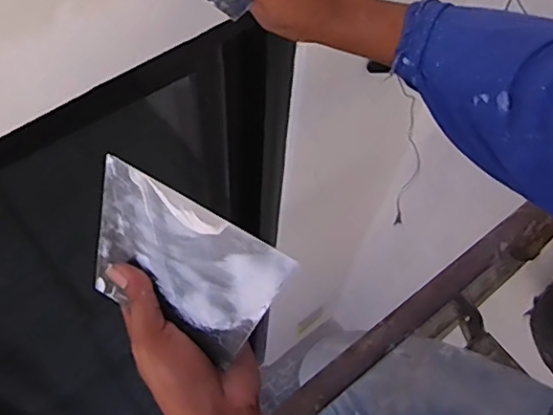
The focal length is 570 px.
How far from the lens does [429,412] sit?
0.58 m

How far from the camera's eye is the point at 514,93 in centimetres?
41.8

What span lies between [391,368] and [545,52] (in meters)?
0.38

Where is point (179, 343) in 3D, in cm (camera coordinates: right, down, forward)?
(-6.4, 8.9, 37.2)

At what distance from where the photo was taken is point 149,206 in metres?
0.38

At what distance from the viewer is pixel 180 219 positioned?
0.37 meters

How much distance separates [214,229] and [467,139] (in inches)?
9.53

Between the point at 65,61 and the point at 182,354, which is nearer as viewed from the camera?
the point at 182,354

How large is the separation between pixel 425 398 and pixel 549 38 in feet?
1.21

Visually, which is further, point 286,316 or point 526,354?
point 286,316

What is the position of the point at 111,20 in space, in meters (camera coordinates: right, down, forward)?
(-0.164, -0.186, 0.565)

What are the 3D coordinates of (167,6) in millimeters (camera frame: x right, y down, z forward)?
(-111, -206, 582)

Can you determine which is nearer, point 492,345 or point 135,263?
point 135,263

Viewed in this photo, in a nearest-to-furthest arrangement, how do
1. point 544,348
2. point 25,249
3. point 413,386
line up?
1. point 413,386
2. point 544,348
3. point 25,249

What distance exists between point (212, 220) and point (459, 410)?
1.195 feet

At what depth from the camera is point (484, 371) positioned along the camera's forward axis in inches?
23.35

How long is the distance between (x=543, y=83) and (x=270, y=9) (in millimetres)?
278

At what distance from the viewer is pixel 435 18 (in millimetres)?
482

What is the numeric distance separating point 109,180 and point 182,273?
8.2 centimetres

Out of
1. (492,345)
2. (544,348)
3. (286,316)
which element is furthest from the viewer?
(286,316)

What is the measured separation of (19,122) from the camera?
58.8cm

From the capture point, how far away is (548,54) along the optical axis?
0.39 meters

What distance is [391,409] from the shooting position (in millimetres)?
615
